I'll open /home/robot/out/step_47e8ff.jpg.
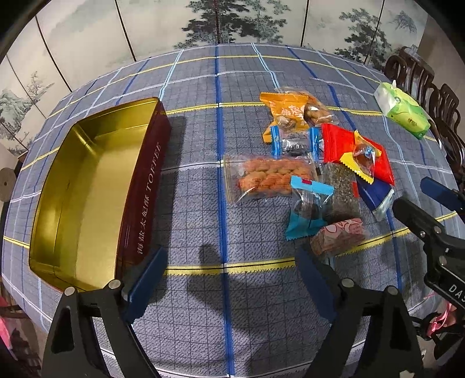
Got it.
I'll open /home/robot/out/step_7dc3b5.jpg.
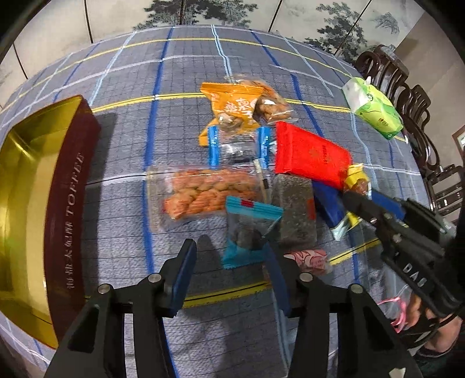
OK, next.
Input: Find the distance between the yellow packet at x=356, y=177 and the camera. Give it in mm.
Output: about 135 mm
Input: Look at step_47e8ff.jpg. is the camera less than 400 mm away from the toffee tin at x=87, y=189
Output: yes
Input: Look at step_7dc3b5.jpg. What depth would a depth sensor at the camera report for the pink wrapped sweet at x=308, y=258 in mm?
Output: about 121 mm
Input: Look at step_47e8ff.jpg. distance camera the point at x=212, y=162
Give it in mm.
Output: about 196 mm
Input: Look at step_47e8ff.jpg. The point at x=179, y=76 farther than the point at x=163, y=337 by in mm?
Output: about 172 mm
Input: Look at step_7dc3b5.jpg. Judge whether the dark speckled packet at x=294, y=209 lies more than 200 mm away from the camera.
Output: no
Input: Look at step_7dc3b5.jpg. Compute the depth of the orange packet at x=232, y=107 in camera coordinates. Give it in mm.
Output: about 159 mm
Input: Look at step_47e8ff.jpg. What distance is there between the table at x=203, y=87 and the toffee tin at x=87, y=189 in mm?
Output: about 249 mm
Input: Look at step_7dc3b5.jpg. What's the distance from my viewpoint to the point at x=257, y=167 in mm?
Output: about 160 mm
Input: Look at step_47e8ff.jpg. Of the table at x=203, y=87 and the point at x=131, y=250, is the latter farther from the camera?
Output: no
